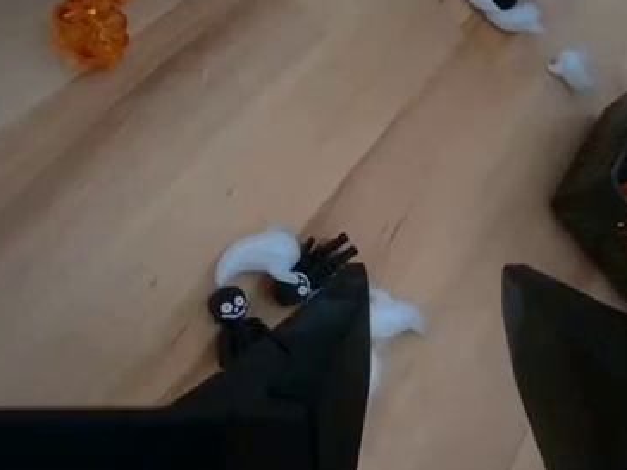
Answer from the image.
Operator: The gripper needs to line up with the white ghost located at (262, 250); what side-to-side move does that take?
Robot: 2.3 inches left or so.
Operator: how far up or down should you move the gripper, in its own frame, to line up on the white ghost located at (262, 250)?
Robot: Go 1.3 inches down.
